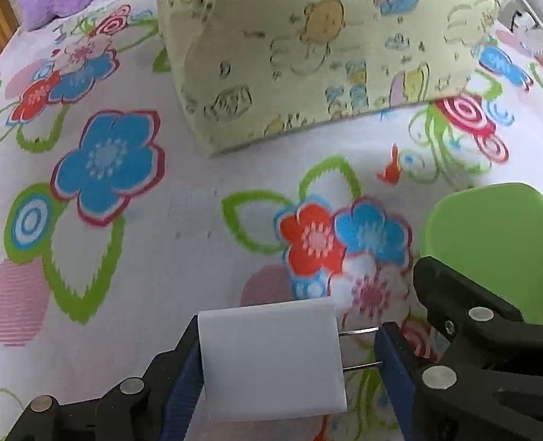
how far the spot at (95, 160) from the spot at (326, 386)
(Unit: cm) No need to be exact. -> Looks like 19 centimeters.
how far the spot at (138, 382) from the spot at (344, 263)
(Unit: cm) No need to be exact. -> Looks like 11 centimeters.
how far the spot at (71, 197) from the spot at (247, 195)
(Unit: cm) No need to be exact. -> Looks like 11 centimeters.
